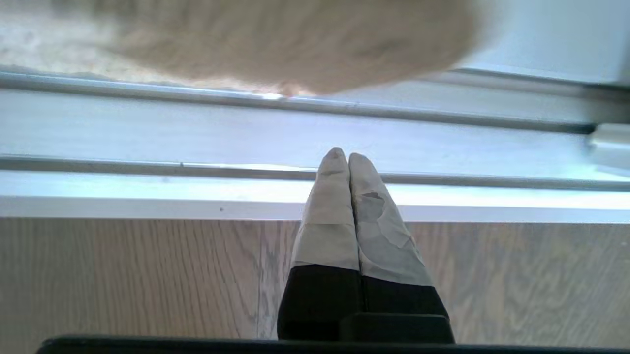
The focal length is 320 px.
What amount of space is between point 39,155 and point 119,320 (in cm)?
17.1

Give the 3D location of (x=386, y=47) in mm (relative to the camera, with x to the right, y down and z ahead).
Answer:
(39, -73, 175)

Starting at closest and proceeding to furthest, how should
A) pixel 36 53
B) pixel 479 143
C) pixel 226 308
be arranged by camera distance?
1. pixel 36 53
2. pixel 479 143
3. pixel 226 308

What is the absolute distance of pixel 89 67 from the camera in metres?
0.15

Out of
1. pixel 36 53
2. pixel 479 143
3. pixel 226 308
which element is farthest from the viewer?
pixel 226 308

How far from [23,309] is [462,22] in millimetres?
375

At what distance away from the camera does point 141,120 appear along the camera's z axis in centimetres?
16.3

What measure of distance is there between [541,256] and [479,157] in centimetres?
20.2

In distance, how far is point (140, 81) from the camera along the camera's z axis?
0.16m

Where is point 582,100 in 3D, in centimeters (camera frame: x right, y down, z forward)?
(18.1, -5.3, 21.1)

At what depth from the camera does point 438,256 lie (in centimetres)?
30.6

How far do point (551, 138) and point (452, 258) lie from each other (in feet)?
0.48

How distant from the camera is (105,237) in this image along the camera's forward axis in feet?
0.81

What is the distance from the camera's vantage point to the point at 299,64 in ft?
0.56

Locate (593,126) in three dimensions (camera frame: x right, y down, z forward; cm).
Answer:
(19.5, -3.6, 21.8)

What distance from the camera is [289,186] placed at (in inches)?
7.41

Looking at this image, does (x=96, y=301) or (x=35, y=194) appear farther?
(x=96, y=301)

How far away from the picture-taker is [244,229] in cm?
26.5

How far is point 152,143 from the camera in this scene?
16.7 centimetres

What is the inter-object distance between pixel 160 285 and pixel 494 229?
31.4 cm

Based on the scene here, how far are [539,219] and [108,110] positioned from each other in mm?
297

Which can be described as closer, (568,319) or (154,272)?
(154,272)

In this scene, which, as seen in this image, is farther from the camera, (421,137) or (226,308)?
(226,308)
